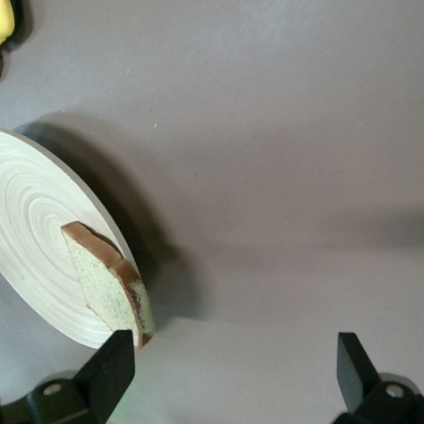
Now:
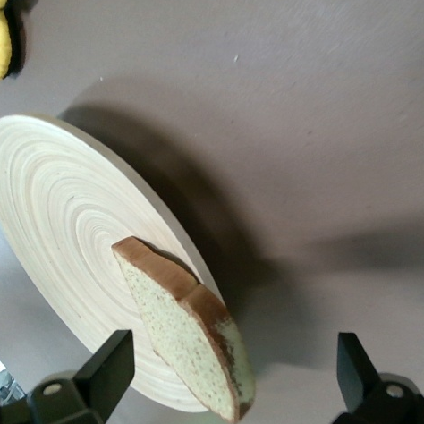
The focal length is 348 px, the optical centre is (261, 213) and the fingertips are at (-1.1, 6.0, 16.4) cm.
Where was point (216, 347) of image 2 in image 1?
[129, 297]
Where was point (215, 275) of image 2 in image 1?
[133, 252]
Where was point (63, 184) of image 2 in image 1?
[21, 177]
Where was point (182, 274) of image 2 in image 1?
[111, 251]
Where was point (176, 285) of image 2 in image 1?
[107, 258]
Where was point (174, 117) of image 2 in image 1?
[113, 147]
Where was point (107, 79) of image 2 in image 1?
[68, 111]
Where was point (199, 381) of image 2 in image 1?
[118, 322]
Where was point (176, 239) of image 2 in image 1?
[108, 226]
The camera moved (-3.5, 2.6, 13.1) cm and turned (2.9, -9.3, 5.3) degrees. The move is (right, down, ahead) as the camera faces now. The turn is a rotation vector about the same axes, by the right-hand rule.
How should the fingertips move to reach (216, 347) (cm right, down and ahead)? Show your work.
Match in image 1: (129, 297)
Lens distortion: small
Corrected for the turn = (129, 297) rotated by (-2.9, 9.3, -5.3) degrees = (198, 321)
Disparity in y = 321 - 347 = -26 px
Pixels from centre = 321 - 213 = 108 px
Depth = (focal length · move down - pixels from centre · move ahead) / disparity = (348 · 2.6 - 108 · 13.1) / (-26) = (904.8 - 1414.8) / (-26) = -510 / (-26) = 19.6 cm
Right of the camera = (x - centre x) · depth / focal length = (216 - 261) · 19.6 / 348 = -2.5 cm
Down from the camera = (y - centre y) · depth / focal length = (347 - 213) · 19.6 / 348 = 7.5 cm
From the fingertips = (right, down, depth) - fingertips = (-2.5, 7.5, 19.6) - (-1.1, 6.0, 16.4) = (-1.4, 1.5, 3.2) cm
Between the fingers? no
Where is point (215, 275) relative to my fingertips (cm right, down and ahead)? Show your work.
Match in image 1: (133, 252)
Lens distortion: small, but the shift is too small to rely on once the turn is undone
Estimated depth ≈ 27.4 cm
Right of the camera = (x - centre x) · depth / focal length = (215 - 261) · 27.4 / 348 = -3.6 cm
Down from the camera = (y - centre y) · depth / focal length = (275 - 213) · 27.4 / 348 = 4.9 cm
From the fingertips = (right, down, depth) - fingertips = (-3.6, 4.9, 27.4) - (-1.1, 6.0, 16.4) = (-2.5, -1.1, 11.0) cm
Between the fingers? no
